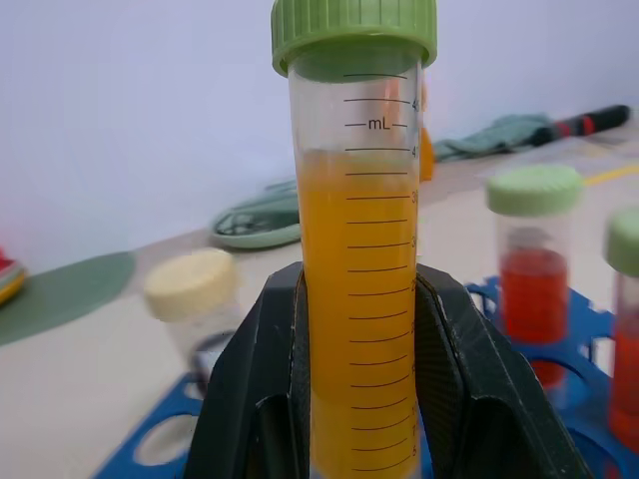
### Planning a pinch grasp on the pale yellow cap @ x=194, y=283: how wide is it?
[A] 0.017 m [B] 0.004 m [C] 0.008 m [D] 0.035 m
[D]

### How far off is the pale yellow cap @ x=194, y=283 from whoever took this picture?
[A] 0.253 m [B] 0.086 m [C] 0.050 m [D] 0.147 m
[D]

